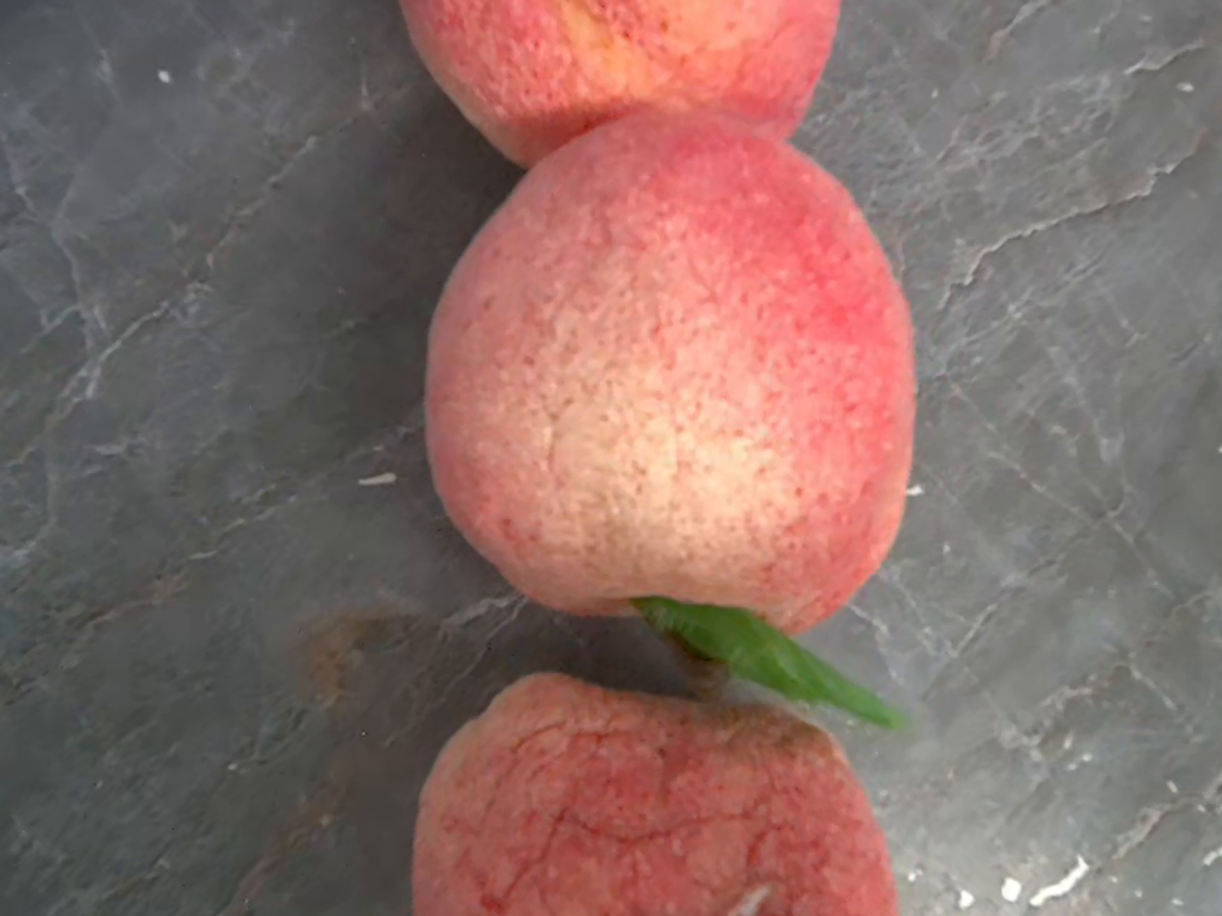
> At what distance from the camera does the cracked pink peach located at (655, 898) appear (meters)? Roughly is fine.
0.12 meters
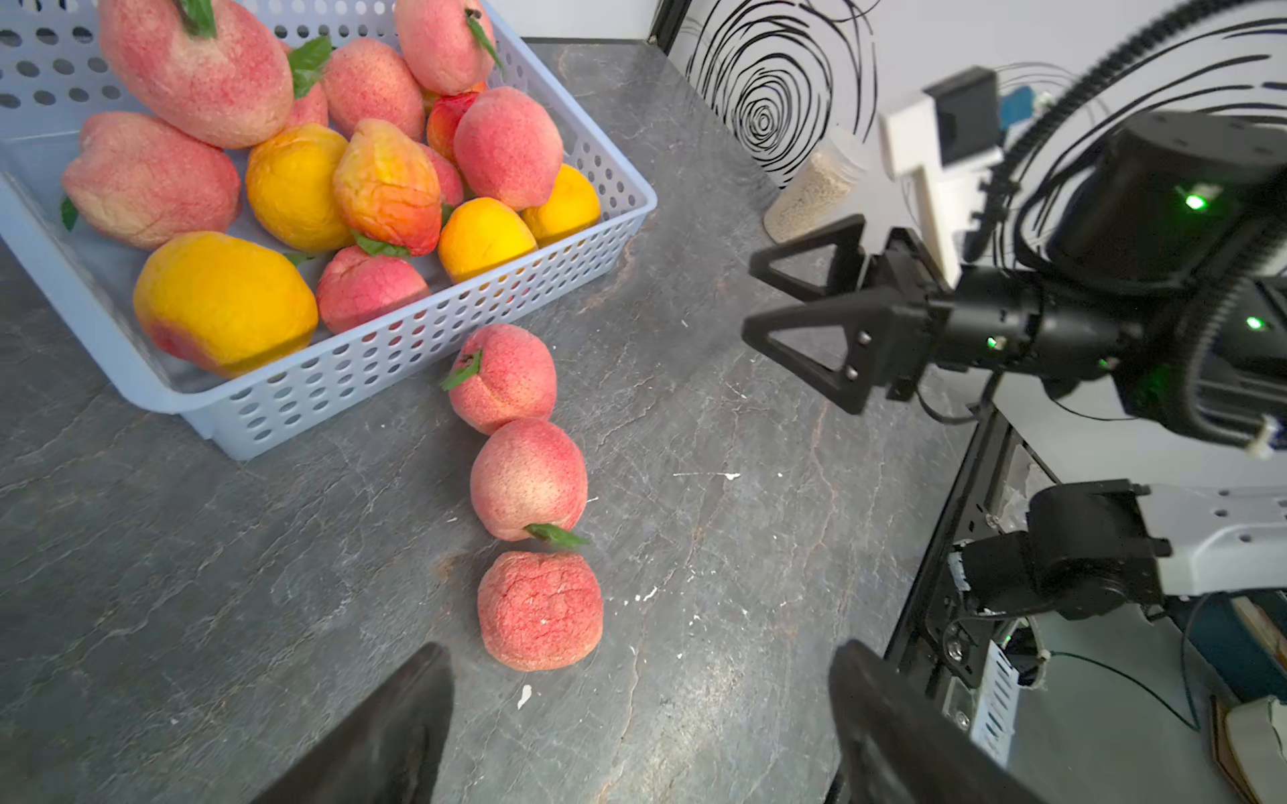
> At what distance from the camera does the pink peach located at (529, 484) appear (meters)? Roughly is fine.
0.24 meters
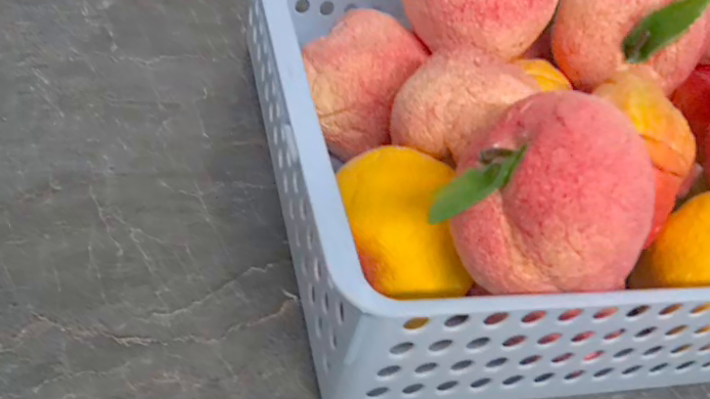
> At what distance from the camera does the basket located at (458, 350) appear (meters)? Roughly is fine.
0.24 meters
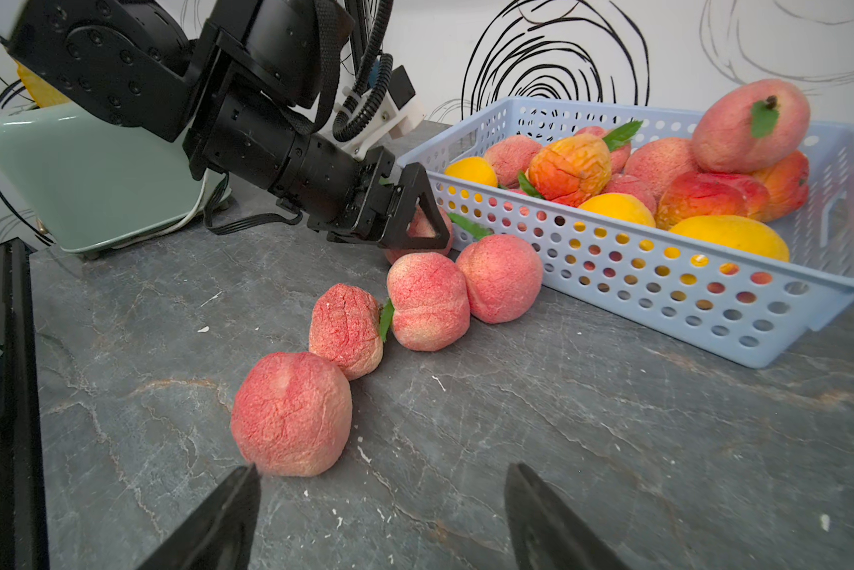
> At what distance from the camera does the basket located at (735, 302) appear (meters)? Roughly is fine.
0.22 meters
